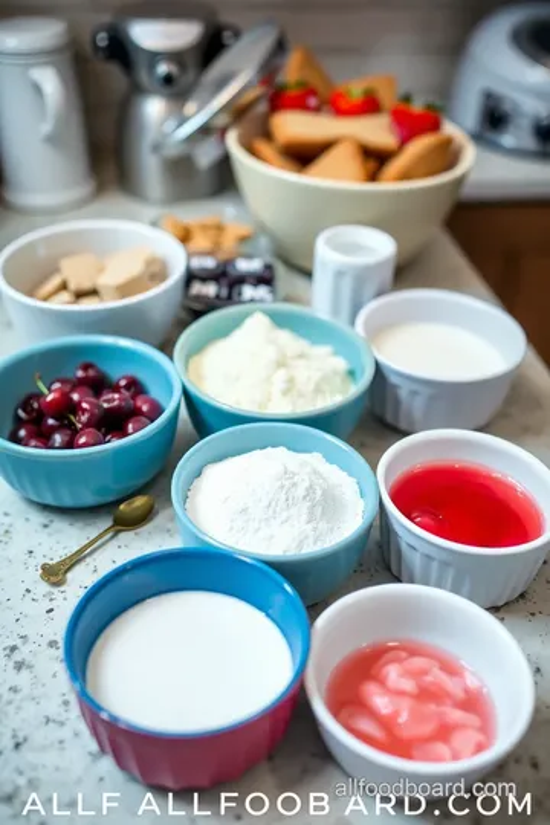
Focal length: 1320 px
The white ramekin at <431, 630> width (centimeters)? 10.8
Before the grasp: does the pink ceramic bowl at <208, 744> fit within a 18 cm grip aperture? yes
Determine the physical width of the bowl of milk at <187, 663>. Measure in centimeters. 11.4
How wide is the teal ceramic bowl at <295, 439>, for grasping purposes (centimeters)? 10.3
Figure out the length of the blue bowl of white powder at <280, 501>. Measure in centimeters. 10.1
